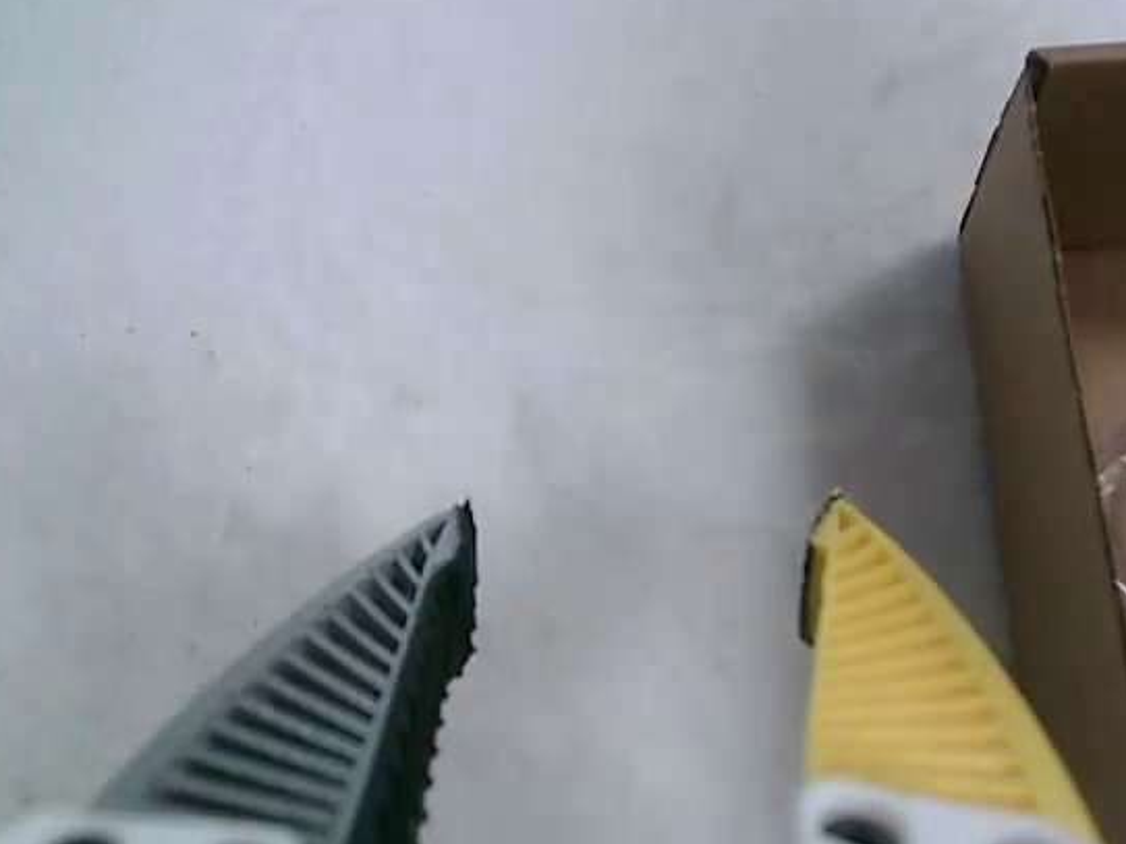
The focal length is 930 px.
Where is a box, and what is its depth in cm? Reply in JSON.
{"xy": [1081, 237], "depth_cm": 19.2}
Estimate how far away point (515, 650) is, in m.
0.175
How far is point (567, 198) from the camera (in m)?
0.221
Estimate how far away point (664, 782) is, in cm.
16.2
